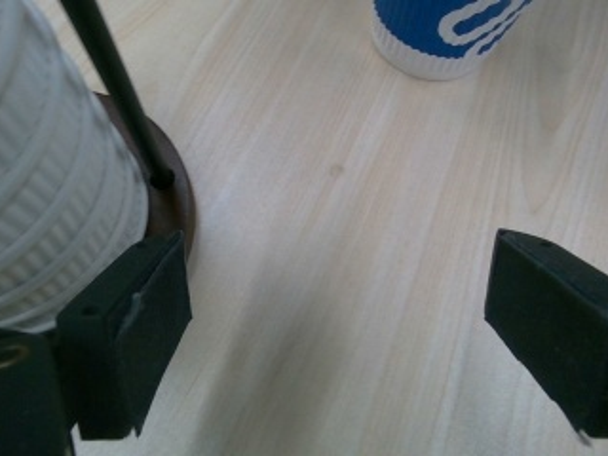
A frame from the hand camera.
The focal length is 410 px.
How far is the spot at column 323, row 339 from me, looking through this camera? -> 144 millimeters
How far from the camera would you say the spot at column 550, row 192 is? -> 173 millimeters
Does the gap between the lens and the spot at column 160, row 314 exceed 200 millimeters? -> no
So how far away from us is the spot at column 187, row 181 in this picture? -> 147 millimeters
